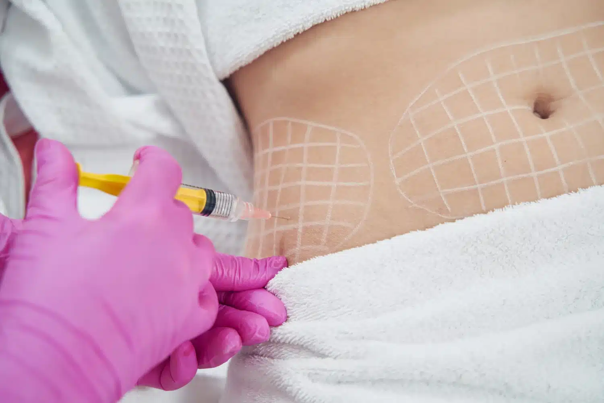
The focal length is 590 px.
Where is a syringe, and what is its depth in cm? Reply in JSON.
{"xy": [188, 196], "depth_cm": 27.8}
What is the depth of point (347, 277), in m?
0.281
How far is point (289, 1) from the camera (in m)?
0.313
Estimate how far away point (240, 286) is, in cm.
29.1
